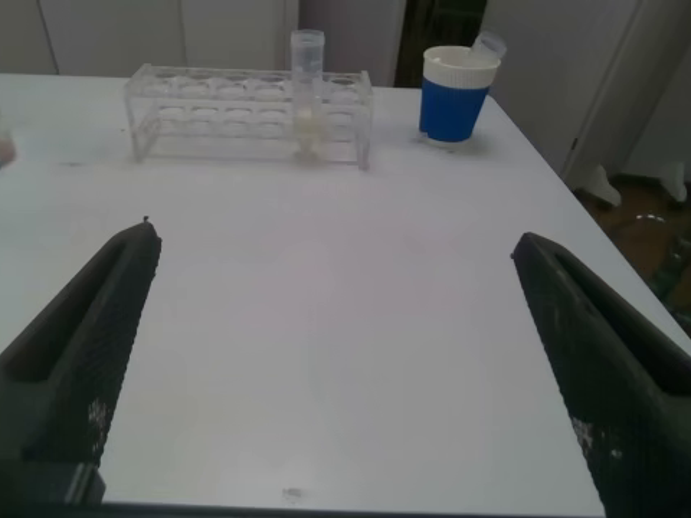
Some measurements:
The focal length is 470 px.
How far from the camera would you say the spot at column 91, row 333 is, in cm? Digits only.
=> 8.0
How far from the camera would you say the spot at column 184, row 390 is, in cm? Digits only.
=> 26.7
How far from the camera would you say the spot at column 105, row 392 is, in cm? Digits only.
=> 8.5
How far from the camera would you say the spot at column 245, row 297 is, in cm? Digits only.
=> 32.9
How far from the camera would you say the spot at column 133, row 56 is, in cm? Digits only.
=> 129.2
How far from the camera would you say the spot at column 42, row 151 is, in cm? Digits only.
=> 46.0
